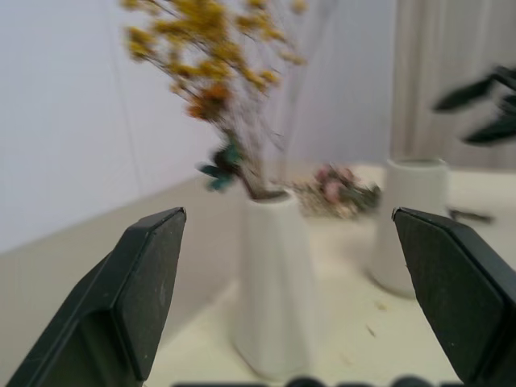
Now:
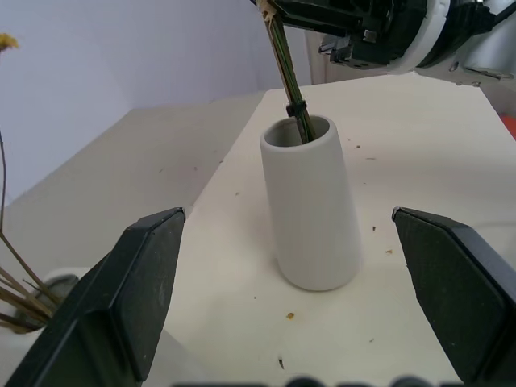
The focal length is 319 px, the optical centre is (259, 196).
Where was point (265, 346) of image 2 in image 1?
[355, 319]
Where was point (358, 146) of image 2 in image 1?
hidden
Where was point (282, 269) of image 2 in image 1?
[374, 271]
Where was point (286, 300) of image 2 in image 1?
[374, 295]
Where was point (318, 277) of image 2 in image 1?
[407, 279]
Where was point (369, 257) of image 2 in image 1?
hidden
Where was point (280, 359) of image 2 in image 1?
[368, 330]
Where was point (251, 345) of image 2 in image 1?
[342, 316]
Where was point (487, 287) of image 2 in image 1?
on the gripper
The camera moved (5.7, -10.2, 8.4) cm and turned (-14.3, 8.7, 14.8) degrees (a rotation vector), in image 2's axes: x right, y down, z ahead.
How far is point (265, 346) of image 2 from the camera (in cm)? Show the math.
In image 1: (355, 319)
Lens distortion: small
Without the rotation = (355, 319) rotated by (14.3, -8.7, -14.8) degrees = (317, 212)
Parallax in y = 212 - 346 = -134 px
Pixels from centre = 212 - 196 = 16 px
Depth = (focal length · move down - pixels from centre · move ahead) / parallax = (319 · (-10.2) - 16 · 8.4) / (-134) = (-3253.8 - 134.4) / (-134) = -3388.2 / (-134) = 25.3 cm
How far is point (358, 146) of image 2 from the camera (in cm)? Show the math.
In image 1: hidden, so can't triangulate
Depth ≈ 45.3 cm
